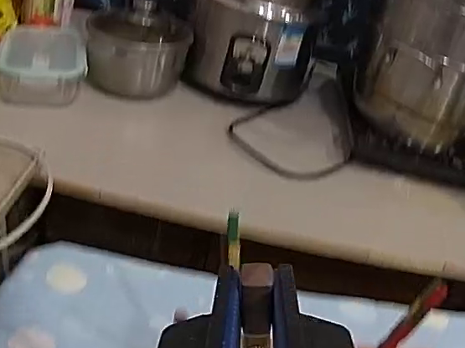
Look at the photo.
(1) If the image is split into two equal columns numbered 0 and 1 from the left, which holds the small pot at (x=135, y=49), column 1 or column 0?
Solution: column 0
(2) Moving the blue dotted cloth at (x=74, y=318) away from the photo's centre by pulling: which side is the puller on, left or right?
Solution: left
